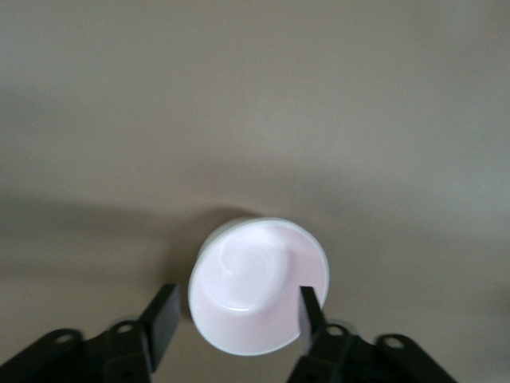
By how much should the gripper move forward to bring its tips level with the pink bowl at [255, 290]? 11.3cm
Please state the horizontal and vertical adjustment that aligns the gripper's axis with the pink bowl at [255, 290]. 0.8cm to the right, 3.5cm down
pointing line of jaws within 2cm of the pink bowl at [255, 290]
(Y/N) N
